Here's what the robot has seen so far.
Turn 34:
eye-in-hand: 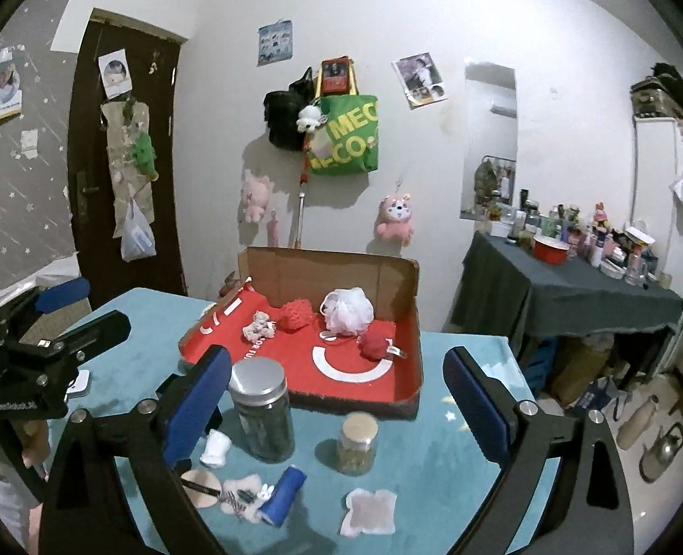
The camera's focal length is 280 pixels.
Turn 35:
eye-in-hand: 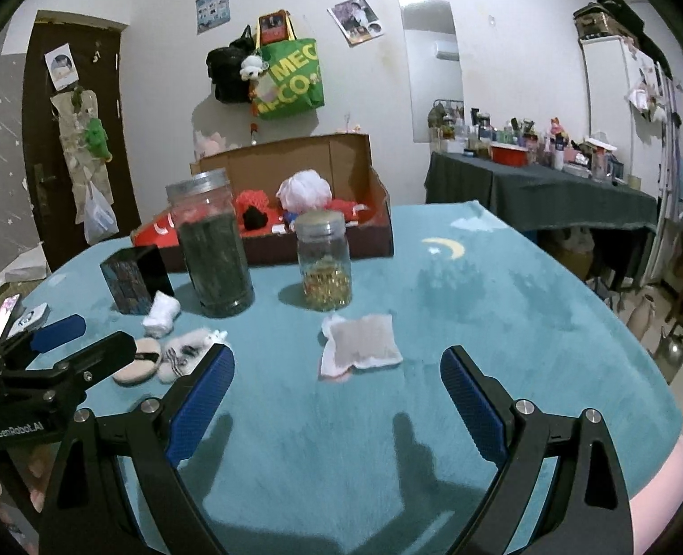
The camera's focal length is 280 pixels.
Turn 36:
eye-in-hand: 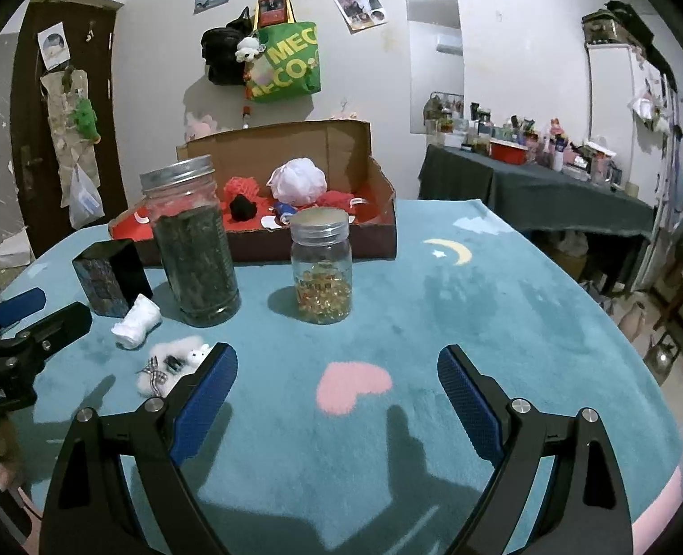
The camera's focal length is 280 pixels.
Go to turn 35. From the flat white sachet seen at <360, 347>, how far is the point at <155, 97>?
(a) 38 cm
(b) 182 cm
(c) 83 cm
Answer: (b)
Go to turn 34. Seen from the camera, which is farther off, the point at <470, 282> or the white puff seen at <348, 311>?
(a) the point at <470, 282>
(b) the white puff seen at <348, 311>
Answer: (a)
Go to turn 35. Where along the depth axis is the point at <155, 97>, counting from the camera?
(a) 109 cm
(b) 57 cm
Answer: (a)
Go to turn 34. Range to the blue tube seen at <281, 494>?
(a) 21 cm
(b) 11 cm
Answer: (a)
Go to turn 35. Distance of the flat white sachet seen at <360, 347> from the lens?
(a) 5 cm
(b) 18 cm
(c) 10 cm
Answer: (b)
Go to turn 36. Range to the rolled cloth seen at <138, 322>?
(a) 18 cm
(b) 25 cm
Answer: (a)
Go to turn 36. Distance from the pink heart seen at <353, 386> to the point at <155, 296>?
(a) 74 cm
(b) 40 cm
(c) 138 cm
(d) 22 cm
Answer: (d)
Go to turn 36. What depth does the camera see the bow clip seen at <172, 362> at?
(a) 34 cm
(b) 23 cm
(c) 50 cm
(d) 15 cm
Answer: (d)
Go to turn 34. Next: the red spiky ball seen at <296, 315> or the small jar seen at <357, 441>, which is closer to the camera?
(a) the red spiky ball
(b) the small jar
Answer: (b)
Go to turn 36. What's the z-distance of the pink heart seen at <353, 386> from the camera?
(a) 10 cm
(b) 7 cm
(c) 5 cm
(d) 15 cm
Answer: (d)
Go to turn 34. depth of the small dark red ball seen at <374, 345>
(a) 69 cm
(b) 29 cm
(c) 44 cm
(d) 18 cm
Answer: (c)
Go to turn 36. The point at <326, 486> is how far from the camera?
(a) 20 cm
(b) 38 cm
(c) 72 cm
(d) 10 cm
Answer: (d)
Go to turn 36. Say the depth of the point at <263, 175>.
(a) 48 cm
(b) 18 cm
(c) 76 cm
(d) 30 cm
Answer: (a)
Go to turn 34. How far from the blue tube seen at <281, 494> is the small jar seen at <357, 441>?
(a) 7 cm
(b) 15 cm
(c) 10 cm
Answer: (c)
